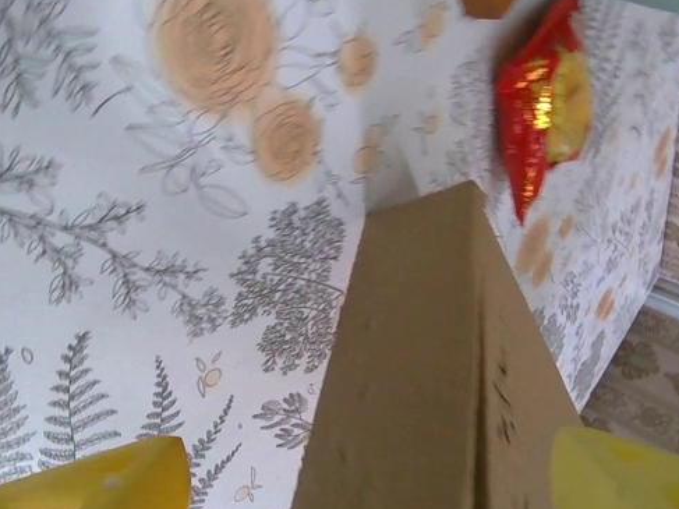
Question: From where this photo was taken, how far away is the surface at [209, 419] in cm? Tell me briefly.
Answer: The camera depth at the surface at [209, 419] is 20.9 centimeters.

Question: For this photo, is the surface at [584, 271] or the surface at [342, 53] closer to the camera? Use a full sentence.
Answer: Comparing how far the surface at [584, 271] and the surface at [342, 53] are from the camera, the nearer is the surface at [342, 53].

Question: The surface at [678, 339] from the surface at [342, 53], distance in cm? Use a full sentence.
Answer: Going straight from the surface at [678, 339] to the surface at [342, 53] covers 82.9 centimeters.

